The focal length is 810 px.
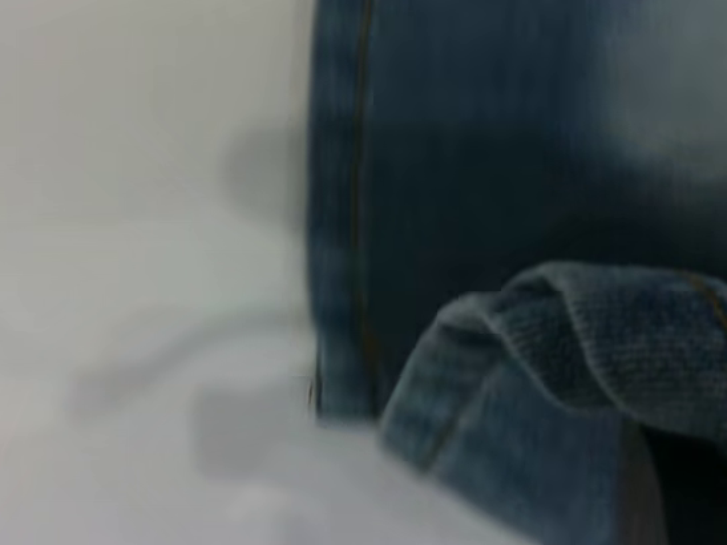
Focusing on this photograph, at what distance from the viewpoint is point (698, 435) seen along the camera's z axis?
11.0 centimetres

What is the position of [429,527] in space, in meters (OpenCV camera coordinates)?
(0.016, 0.060, 0.190)

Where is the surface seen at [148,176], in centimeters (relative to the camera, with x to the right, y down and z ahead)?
(-5.1, -2.3, 19.5)

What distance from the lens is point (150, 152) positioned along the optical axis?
0.642 ft

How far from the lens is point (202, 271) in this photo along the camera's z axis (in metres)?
0.193

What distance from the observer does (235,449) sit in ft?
0.627

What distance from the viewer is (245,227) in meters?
0.195

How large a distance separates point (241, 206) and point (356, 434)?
0.199 ft

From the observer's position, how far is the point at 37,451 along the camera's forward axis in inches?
7.39

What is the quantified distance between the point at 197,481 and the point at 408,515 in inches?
1.96

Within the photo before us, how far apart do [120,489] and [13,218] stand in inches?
2.66

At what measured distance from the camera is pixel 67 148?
195mm

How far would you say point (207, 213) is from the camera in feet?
0.639

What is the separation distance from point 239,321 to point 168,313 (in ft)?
0.055
